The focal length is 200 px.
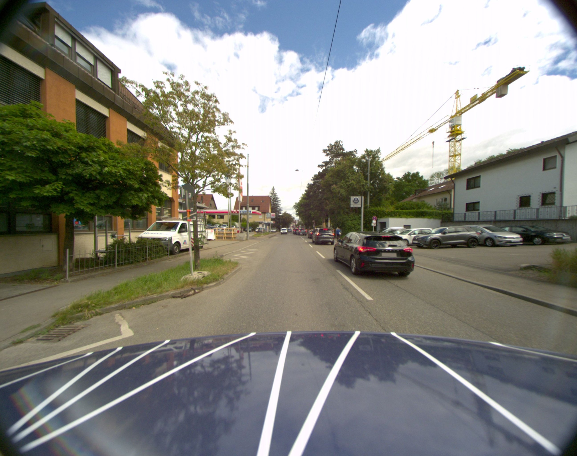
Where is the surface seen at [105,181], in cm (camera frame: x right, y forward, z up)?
(-488, 537, 130)

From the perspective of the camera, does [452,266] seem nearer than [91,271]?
No

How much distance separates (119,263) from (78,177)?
3.52 metres

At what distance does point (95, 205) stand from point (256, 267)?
5.57 metres

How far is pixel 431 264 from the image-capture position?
916cm

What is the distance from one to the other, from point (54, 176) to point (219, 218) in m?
71.0

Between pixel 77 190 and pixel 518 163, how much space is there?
30181mm

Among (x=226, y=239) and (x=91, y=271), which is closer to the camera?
(x=91, y=271)

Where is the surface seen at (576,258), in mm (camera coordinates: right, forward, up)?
(7486, 5294, -732)

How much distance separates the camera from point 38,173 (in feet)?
15.2

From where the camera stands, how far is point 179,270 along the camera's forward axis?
7.31 m

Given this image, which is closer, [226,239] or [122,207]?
[122,207]

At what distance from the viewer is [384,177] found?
92.3ft

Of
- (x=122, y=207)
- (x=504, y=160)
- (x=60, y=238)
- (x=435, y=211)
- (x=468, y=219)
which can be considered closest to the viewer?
(x=122, y=207)

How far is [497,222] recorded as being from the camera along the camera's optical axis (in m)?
18.8

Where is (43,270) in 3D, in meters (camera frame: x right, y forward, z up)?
(-8.67, 7.14, -1.42)

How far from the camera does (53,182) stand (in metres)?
5.05

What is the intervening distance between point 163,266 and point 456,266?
40.5 feet

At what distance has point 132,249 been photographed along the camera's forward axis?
7.58m

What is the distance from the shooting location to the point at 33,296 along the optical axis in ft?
15.8

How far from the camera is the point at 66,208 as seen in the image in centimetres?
531

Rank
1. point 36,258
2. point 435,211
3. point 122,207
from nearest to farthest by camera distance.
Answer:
point 122,207 → point 36,258 → point 435,211

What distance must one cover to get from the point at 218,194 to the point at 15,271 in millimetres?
6721
